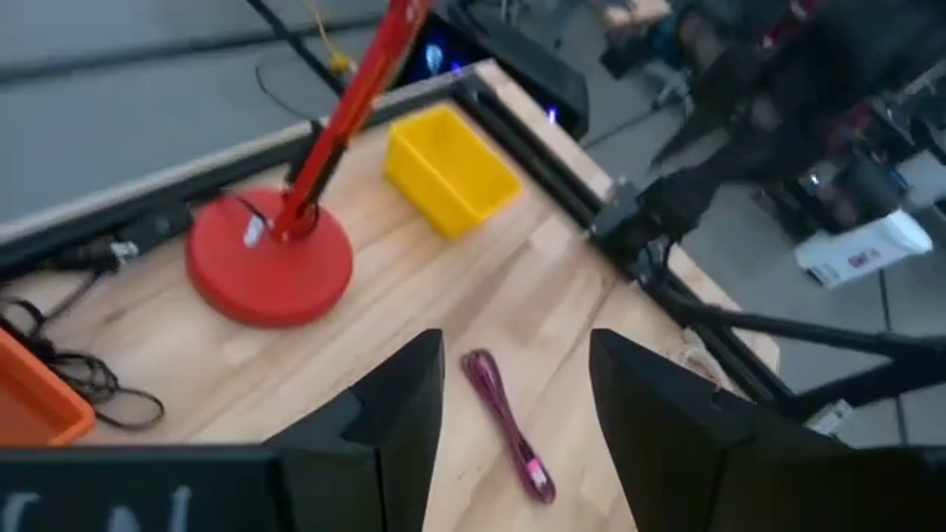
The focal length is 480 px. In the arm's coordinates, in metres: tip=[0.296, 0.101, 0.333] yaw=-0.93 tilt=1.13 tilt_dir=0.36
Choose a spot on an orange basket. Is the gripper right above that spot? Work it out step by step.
Orange basket: at (48, 415)
Spot straight below the gripper: below the picture
Offset right in the picture ≈ -0.151 m
Offset up in the picture ≈ 0.070 m
Picture right, in the arm's axes = (cos(yaw), sin(yaw)) = (cos(-0.93), sin(-0.93)) = (0.598, -0.802)
Picture up, in the arm's axes = (-sin(yaw), cos(yaw)) = (0.802, 0.598)
Move = offset right × picture right + offset up × picture up = -0.151 × (0.598, -0.802) + 0.070 × (0.802, 0.598) = (-0.034, 0.163) m
New position = tip + move = (0.296, 0.101) + (-0.034, 0.163) = (0.262, 0.264) m
Distance to move = √((-0.034)² + 0.163²) = 0.167 m
Lined up (within 0.02 m)? 0.167 ≥ 0.02, so no
